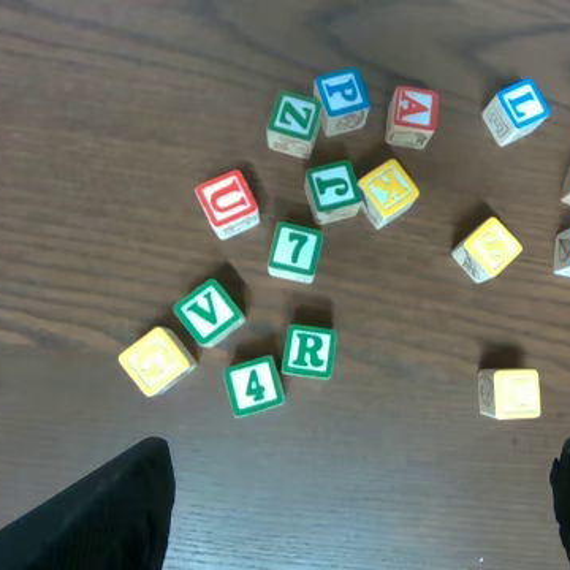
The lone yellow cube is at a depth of 32.4 centimeters.
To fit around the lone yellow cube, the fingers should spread 3.9 centimeters.
